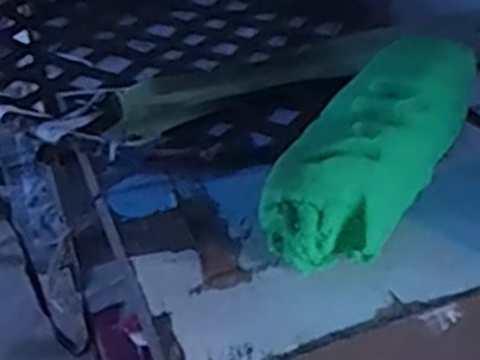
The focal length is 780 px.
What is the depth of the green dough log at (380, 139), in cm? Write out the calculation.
Endpoints: (448, 39), (286, 263)
Real size ≈ 18.2 cm
Apparent size = √((448 - 286)² + (263 - 39)²) = 276 px
Depth = focal length × real size / apparent size = 780 × 18.2 / 276 = 51.4 cm
